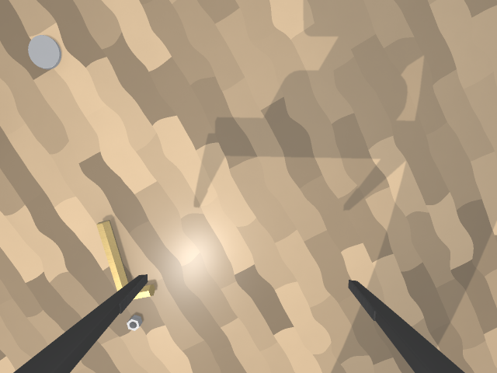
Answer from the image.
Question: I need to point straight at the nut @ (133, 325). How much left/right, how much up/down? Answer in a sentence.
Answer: For the TCP to aim directly at the nut @ (133, 325), the required in-plane correction is 3.8 inches to the left and 2.9 inches down.

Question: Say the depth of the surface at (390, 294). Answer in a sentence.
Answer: From the lens, the surface at (390, 294) is about 6.6 inches away.

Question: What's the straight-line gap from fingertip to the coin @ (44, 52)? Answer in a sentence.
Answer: The separation between the fingertips and the coin @ (44, 52) measures 8.2 inches.

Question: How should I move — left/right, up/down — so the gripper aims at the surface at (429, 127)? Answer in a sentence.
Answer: For a straight-on approach to the surface at (429, 127), shift the end effector 5.3 inches to the right and 3.5 inches up.

